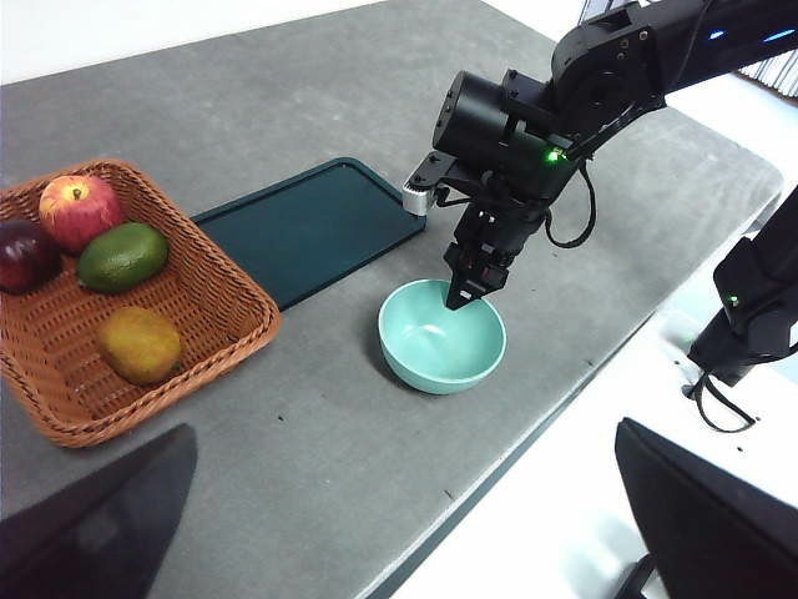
need width of the green fruit near (122, 256)
Use mm.
Answer: 56 mm.
The red apple: how wide, in mm?
Answer: 70 mm.
Compare the depth of the tan fruit and the wicker basket. Which is farther?
Answer: The wicker basket.
